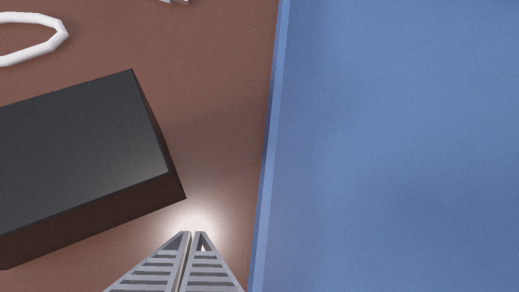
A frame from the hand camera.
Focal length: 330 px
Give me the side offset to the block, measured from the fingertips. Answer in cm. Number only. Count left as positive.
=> +4.1
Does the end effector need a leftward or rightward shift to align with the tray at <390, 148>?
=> right
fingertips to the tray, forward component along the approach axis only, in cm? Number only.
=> 9.6
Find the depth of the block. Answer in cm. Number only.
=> 11.7
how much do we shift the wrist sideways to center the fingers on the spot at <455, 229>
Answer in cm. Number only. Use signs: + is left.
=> -14.5
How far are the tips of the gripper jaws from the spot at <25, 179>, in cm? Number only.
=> 6.2
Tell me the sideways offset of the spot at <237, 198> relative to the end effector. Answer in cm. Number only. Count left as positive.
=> -1.0
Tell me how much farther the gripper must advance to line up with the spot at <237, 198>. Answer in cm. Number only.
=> 6.3
